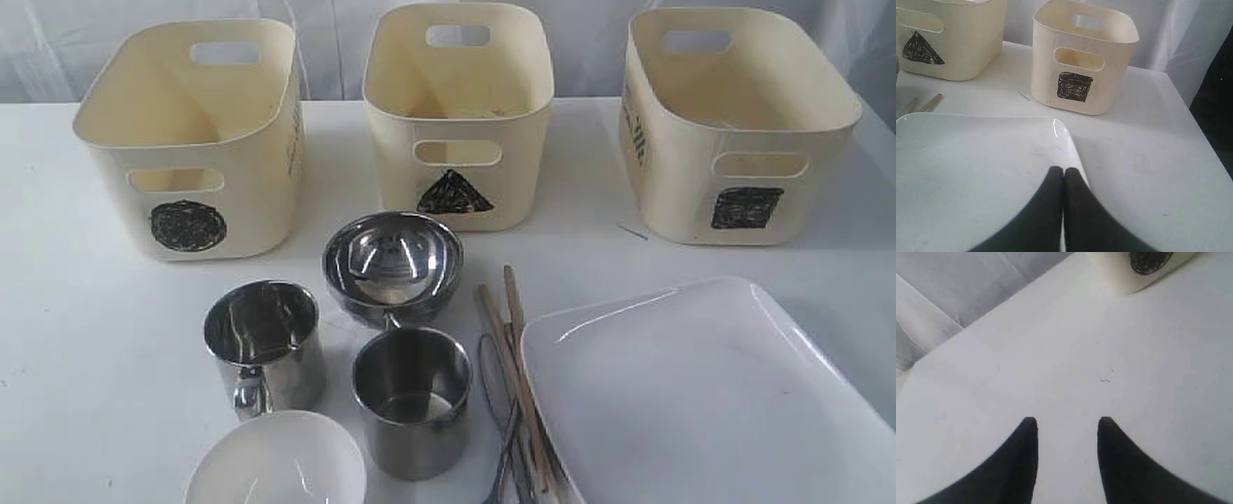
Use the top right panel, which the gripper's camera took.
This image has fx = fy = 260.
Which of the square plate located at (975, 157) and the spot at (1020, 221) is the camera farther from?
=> square plate located at (975, 157)
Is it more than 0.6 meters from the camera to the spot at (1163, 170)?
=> no
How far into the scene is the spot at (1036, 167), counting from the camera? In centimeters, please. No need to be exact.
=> 34
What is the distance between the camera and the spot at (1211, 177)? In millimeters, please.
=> 383
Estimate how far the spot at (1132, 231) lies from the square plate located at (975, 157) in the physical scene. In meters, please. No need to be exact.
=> 0.31
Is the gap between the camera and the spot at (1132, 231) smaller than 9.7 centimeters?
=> yes
